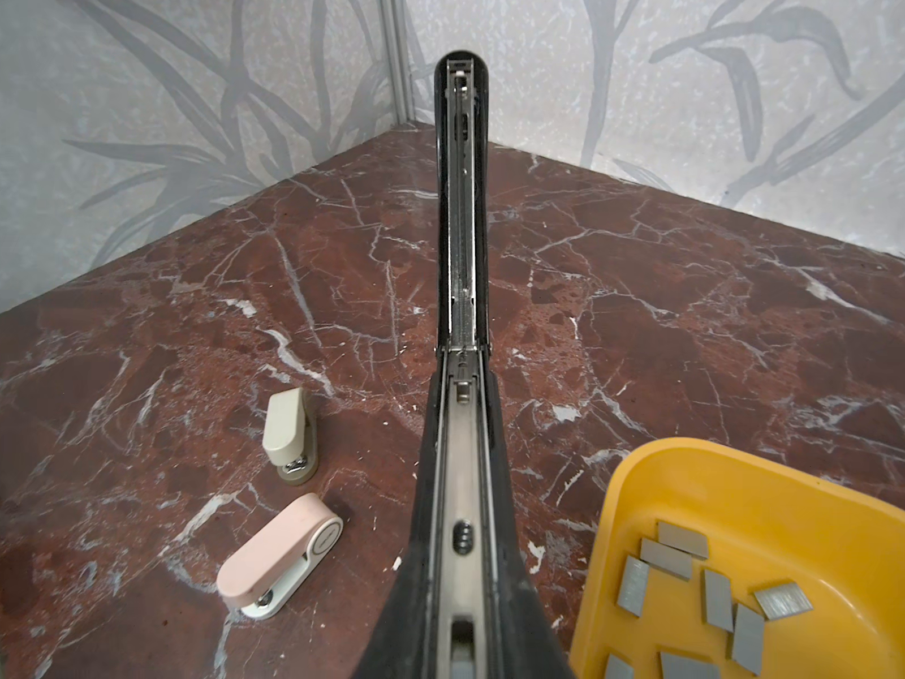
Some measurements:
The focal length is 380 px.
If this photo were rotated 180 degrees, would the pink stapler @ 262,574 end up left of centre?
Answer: no
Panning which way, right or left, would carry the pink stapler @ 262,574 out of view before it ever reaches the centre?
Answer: right
